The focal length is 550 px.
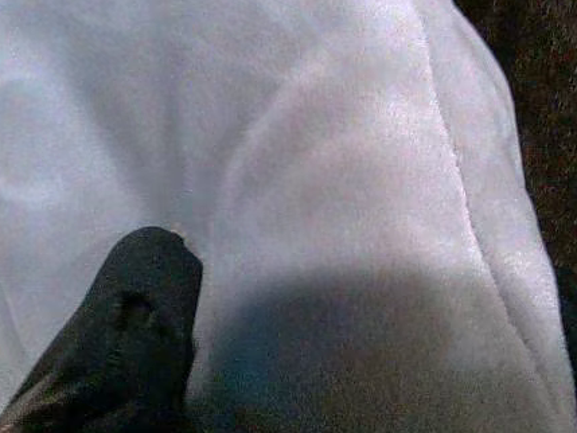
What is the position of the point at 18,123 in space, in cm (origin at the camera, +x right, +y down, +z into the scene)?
(-5.9, -2.0, 11.9)

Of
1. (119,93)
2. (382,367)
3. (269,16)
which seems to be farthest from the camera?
(119,93)

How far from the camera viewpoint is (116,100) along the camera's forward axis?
10.8 centimetres

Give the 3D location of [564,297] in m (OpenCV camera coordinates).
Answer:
(0.033, 0.010, 0.065)

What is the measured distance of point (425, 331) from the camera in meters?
0.062

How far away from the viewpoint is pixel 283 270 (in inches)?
2.82

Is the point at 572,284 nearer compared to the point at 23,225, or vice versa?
the point at 572,284

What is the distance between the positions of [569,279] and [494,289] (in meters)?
0.013

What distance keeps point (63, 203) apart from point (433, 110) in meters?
0.076

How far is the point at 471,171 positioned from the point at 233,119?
3.9 cm

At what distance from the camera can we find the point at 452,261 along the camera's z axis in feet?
0.206

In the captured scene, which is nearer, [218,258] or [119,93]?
[218,258]

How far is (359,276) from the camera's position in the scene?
65 mm

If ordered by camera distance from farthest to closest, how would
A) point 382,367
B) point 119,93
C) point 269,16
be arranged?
point 119,93
point 269,16
point 382,367

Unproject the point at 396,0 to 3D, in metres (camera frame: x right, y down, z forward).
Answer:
(0.015, -0.030, 0.076)

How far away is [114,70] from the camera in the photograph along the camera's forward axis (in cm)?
10.8

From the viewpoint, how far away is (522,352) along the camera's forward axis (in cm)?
6.1

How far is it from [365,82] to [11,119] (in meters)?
0.085

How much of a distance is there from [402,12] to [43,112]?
0.079 meters

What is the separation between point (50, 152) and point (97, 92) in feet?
0.054

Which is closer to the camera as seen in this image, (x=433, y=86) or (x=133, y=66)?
(x=433, y=86)

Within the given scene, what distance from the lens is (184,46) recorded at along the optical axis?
0.317 feet

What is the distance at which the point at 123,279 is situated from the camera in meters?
0.076
